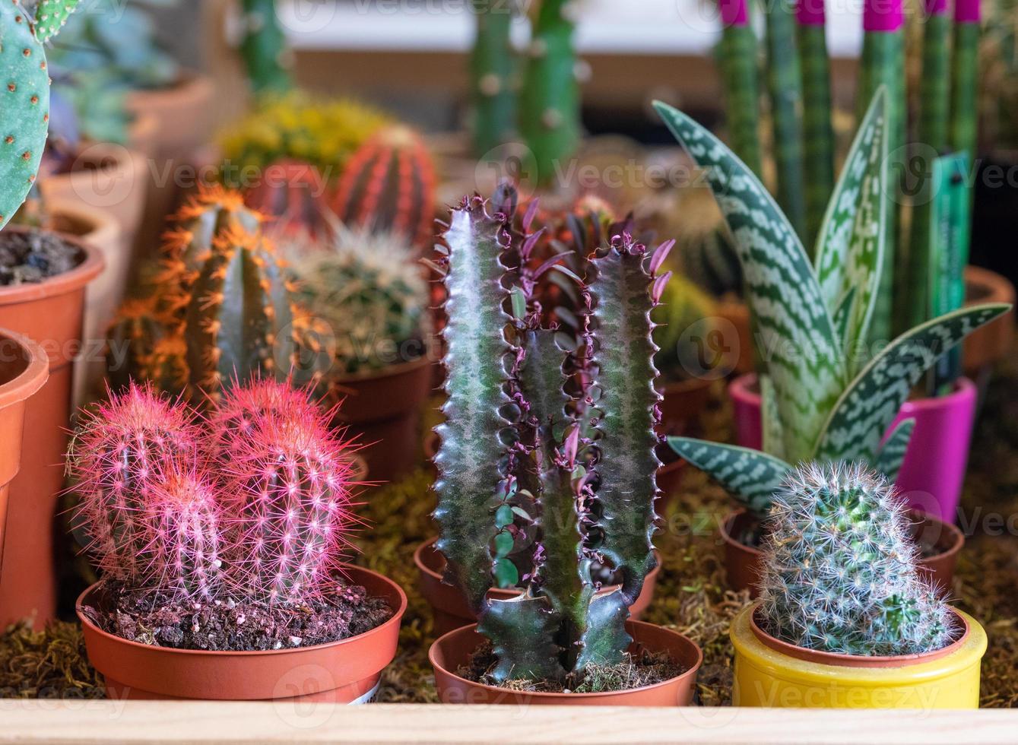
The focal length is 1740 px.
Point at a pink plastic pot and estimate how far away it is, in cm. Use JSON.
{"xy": [925, 445], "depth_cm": 64.1}
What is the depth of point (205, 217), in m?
0.595
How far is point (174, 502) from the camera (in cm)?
49.4
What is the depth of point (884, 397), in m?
0.580
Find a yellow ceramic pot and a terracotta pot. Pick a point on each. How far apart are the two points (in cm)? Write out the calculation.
Yellow ceramic pot: at (849, 680), depth: about 48.3 cm
Terracotta pot: at (248, 667), depth: about 48.3 cm
Difference in the image plane: about 16.7 cm
Depth difference = 48.3 - 48.3 = 0.0 cm
Straight-line distance = sqrt(difference in the image plane^2 + depth difference^2) = sqrt(16.7^2 + 0.0^2) = 16.7 cm
